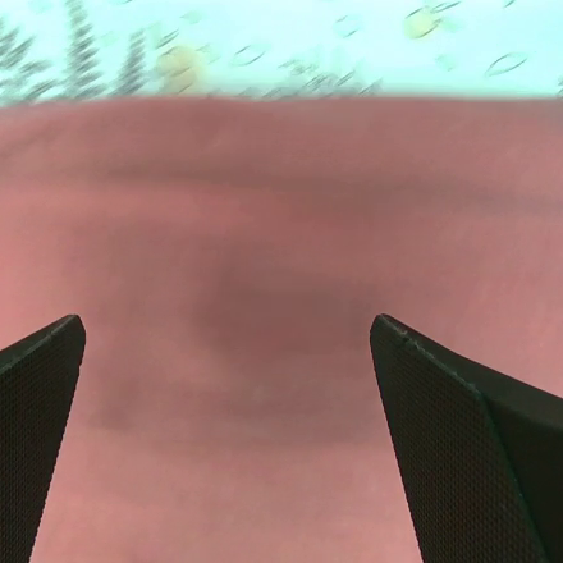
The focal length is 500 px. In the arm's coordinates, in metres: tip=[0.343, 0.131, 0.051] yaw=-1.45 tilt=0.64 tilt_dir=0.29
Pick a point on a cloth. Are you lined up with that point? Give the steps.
Cloth: at (228, 242)
Where the gripper would land, going straight down: (239, 291)
Offset right in the picture ~ -0.004 m
Offset up in the picture ~ 0.019 m
Picture right, in the arm's axes = (cos(yaw), sin(yaw)) = (cos(-1.45), sin(-1.45)) = (0.121, -0.993)
Picture up, in the arm's axes = (-sin(yaw), cos(yaw)) = (0.993, 0.121)
Move = offset right * picture right + offset up * picture up = -0.004 * (0.121, -0.993) + 0.019 * (0.993, 0.121) = (0.018, 0.006) m
Goal = tip + move = (0.343, 0.131) + (0.018, 0.006) = (0.361, 0.137) m
Distance to move = sqrt(0.018**2 + 0.006**2) = 0.019 m
Lined up (within 0.02 m)? 0.019 < 0.02, so yes
